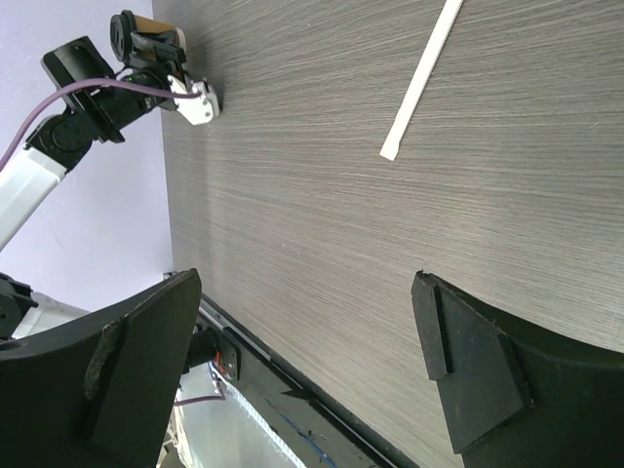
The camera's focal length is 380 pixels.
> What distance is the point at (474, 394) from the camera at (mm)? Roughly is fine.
Seen from the camera, the point at (474, 394) lies at a depth of 95 millimetres.
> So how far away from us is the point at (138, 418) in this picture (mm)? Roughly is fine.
The z-distance from the camera to the point at (138, 418) is 99 millimetres.
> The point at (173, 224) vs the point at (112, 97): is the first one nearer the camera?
no
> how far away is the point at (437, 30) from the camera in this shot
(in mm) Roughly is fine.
The camera sees the point at (437, 30) at a depth of 293 millimetres.
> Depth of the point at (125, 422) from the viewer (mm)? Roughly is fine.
The camera's distance to the point at (125, 422) comes out to 91 millimetres.
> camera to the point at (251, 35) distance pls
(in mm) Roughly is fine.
From where the picture was taken, the point at (251, 35) is about 501 millimetres away.
